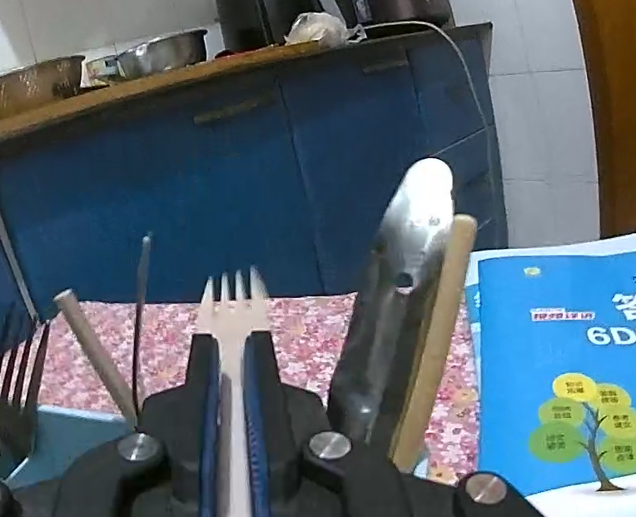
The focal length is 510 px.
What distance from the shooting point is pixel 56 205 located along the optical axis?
55.4 centimetres

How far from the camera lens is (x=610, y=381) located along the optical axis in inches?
9.11

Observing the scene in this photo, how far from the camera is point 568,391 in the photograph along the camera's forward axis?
23.2 centimetres

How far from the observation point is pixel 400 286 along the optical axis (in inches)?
3.88

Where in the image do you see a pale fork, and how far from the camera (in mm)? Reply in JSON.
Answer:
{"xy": [236, 307], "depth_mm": 151}

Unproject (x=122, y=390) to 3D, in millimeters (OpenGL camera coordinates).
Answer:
(-47, -33, -116)

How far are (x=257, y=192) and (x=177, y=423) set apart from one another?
705 millimetres

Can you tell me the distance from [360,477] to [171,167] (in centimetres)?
64.0

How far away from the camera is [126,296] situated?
639mm

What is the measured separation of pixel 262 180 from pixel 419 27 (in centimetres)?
59.0

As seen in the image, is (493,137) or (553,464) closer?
(553,464)

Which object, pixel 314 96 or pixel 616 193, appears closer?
pixel 314 96

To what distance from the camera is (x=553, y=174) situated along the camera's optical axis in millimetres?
1300

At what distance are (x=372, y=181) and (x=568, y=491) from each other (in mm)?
831

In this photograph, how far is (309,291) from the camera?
88.2 cm

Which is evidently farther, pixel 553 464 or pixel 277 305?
pixel 277 305

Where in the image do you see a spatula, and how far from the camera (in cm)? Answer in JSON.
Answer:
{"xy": [392, 299], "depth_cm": 9.9}

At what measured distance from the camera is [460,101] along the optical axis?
116.6cm

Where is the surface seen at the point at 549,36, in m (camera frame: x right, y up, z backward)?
(0.624, 0.548, -1.138)

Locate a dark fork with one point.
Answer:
(15, 390)
